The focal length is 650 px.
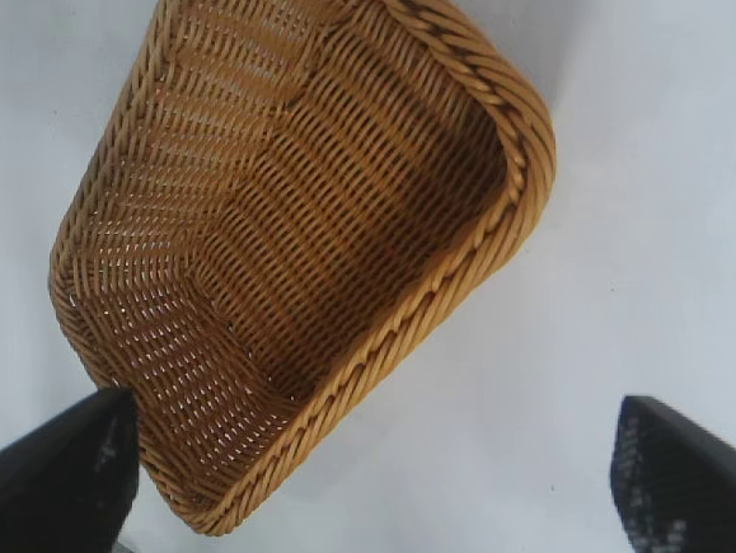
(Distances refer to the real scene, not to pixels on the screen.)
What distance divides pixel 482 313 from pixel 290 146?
0.141m

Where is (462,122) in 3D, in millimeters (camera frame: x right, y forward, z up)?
(44, 305, 73)

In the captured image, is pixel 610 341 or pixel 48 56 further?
pixel 48 56

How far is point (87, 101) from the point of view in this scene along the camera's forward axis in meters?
0.475

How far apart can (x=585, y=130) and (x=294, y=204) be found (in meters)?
0.162

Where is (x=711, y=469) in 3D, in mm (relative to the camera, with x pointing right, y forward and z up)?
(48, 92, -27)

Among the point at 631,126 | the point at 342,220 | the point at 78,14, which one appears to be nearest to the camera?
the point at 631,126

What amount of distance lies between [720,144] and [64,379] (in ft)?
1.683

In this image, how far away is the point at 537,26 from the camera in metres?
0.285

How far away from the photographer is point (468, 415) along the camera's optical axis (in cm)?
33.2

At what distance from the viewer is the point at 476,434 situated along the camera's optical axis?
1.088ft

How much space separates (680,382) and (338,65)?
222 mm

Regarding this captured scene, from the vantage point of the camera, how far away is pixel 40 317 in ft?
1.821

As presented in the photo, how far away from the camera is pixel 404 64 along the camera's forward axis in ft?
1.043

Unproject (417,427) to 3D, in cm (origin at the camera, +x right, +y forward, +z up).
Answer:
(2.7, 35.1, -8.1)

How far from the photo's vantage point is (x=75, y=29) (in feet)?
1.537

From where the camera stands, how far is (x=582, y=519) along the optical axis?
30.6 cm

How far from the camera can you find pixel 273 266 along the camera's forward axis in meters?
0.382

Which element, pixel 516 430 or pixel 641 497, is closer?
pixel 641 497

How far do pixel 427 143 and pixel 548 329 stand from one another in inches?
4.19

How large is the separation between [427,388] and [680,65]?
19.1 centimetres

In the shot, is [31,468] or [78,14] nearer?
[31,468]

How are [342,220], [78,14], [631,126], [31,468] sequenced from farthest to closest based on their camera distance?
[78,14]
[342,220]
[631,126]
[31,468]
